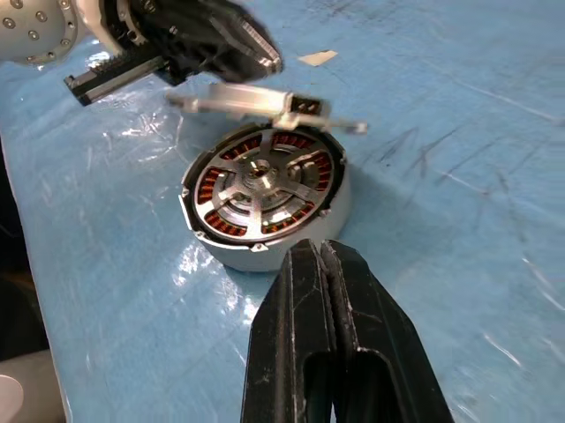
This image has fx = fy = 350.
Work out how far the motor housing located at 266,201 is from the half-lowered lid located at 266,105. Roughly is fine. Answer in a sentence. In the real scene, the motor housing located at 266,201 and the half-lowered lid located at 266,105 are separated by 5 centimeters, point to point.
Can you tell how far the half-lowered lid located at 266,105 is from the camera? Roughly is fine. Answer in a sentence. The distance between the camera and the half-lowered lid located at 266,105 comes out to 15 centimeters.
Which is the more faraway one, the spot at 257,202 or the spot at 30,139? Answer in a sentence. Of the pair the spot at 257,202 and the spot at 30,139, the one farther out is the spot at 30,139.
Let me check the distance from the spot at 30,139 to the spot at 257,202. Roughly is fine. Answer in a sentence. Between the spot at 30,139 and the spot at 257,202, the distance is 32 centimeters.
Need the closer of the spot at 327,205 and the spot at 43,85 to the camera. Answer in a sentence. Of the spot at 43,85 and the spot at 327,205, the one nearer the lens is the spot at 327,205.
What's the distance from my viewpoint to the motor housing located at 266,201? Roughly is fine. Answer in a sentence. The motor housing located at 266,201 appears at a camera distance of 18 centimeters.
